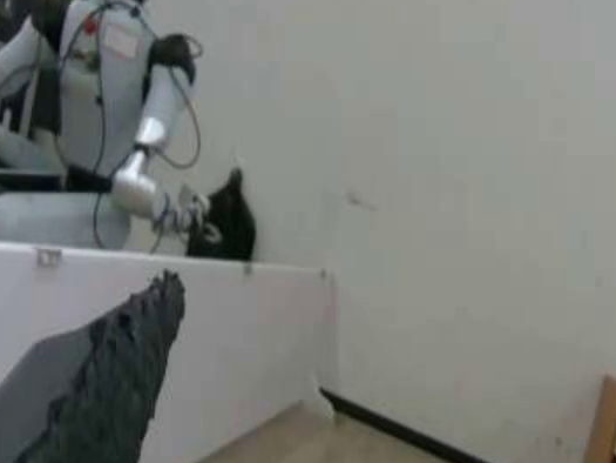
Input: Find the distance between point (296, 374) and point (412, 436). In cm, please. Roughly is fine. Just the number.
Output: 51
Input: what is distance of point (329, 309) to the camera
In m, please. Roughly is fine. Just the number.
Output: 2.30
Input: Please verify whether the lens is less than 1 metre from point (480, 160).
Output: no
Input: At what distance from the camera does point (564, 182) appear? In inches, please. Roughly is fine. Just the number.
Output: 81
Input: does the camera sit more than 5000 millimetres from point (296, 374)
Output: no
